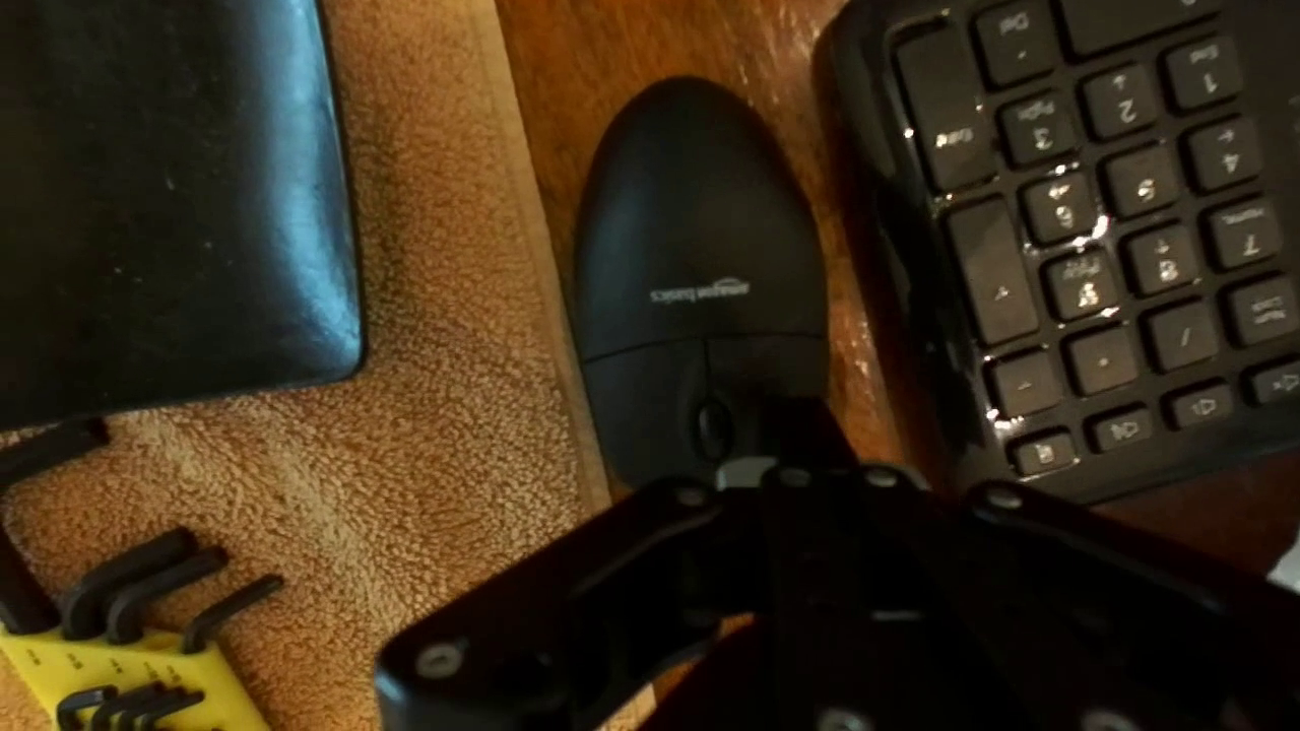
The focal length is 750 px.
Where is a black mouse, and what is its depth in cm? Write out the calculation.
Position in the image: (701, 254)
Opposite edges: (659, 82), (726, 459)
Span in pixels = √((726 − 659)² + (459 − 82)²) = 383 px
True span ≈ 9.3 cm
Depth = focal length × true span / span in pixels = 750 × 9.3 / 383 = 18.2 cm
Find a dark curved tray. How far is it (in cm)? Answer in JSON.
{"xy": [173, 203], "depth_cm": 18.0}
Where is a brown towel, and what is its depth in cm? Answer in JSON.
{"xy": [437, 355], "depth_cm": 19.8}
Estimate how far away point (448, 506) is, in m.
0.206
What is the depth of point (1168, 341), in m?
0.175
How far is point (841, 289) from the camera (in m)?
0.197
